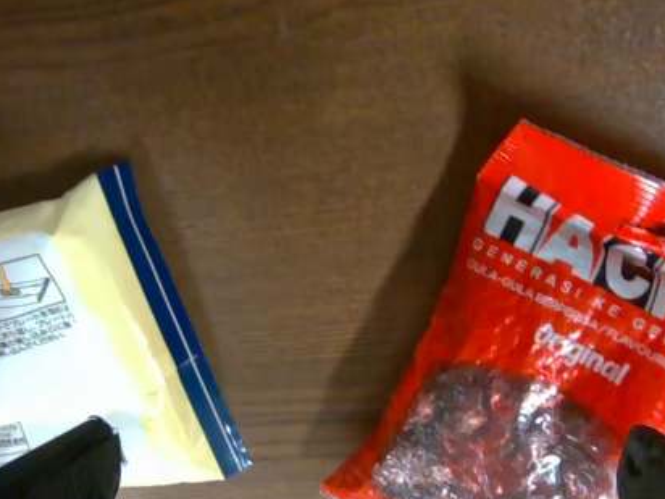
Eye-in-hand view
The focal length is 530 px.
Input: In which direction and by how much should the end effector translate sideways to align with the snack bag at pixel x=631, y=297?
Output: For the snack bag at pixel x=631, y=297: 7.9 cm right.
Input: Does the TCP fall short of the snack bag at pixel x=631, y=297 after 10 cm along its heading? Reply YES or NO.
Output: NO
